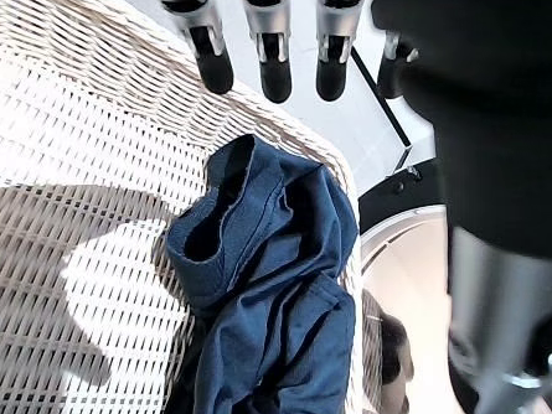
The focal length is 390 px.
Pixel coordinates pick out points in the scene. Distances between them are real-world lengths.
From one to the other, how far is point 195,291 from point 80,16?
182 mm

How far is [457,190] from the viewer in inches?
2.54

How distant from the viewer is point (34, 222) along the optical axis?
0.22 m

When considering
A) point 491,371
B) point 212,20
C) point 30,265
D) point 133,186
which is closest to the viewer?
point 491,371

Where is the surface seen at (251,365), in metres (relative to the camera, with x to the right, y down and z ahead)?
(-0.014, 0.094, 0.232)

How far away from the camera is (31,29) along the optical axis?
9.34 inches

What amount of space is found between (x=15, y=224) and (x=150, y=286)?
8.5 cm

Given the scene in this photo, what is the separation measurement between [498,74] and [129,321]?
24.2 centimetres

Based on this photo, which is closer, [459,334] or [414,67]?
[414,67]

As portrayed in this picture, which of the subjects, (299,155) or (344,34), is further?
(299,155)

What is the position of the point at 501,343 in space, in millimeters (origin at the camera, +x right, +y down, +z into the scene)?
(44, 27, 76)

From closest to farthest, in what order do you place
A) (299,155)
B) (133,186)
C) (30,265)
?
(30,265), (133,186), (299,155)

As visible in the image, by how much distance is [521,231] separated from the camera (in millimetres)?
61

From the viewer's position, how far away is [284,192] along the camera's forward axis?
0.31 metres

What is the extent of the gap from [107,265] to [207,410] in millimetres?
105

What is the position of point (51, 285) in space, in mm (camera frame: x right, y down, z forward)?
(-125, 44, 220)

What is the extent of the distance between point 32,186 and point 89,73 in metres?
0.09

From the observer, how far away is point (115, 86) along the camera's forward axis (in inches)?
10.77

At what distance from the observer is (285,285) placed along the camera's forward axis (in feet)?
0.87

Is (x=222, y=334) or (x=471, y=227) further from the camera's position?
(x=222, y=334)

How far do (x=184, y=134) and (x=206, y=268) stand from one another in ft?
0.43

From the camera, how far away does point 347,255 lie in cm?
30.7

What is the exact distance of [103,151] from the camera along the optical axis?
265mm
